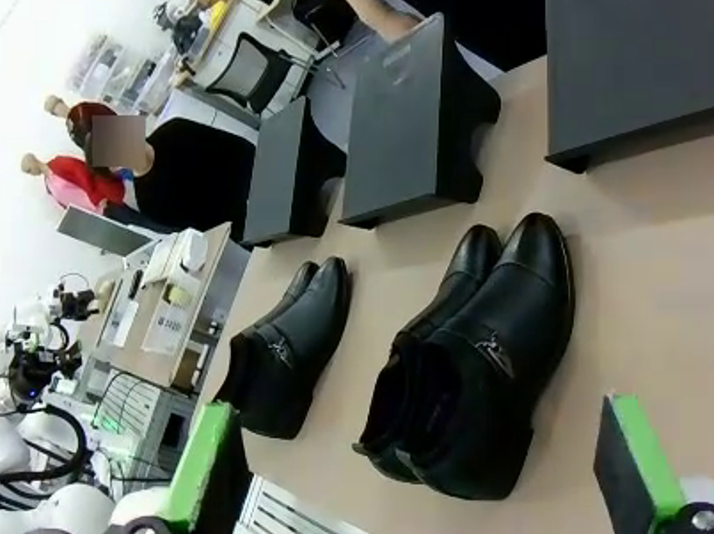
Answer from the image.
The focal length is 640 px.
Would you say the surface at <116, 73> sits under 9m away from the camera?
Yes.

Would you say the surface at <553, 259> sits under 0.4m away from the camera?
No.

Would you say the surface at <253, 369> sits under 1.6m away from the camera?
Yes.

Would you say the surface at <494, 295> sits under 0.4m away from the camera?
No.

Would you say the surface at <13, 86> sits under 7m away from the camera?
Yes.

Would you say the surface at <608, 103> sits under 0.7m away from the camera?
Yes.

